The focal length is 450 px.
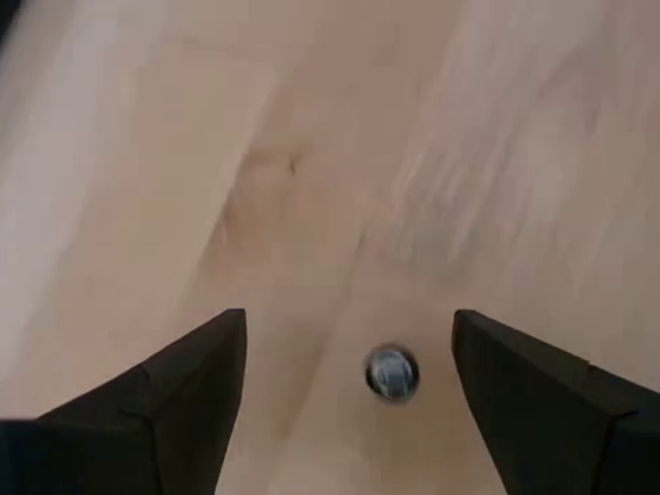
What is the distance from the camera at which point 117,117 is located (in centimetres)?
15.2

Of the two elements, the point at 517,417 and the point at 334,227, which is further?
the point at 334,227

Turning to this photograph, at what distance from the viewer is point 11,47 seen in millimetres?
166

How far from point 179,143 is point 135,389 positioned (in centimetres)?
10.1

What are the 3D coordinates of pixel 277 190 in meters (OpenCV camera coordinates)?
(-0.016, -0.018, 0.137)

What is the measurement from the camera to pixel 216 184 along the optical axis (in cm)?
14.1

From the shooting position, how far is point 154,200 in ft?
0.472

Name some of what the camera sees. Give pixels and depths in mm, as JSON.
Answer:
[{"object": "small battery", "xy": [391, 371], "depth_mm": 82}]

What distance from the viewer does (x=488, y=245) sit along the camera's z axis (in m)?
0.124

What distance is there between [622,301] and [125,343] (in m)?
0.142

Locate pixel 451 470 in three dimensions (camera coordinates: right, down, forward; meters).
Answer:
(0.032, 0.058, 0.116)

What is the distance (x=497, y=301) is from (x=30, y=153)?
0.536ft

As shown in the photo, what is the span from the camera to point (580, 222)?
0.398 feet

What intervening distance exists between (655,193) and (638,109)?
24 millimetres

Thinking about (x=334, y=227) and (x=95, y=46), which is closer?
(x=334, y=227)

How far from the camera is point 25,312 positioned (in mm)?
145

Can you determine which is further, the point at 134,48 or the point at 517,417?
the point at 134,48

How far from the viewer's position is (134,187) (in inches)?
5.75
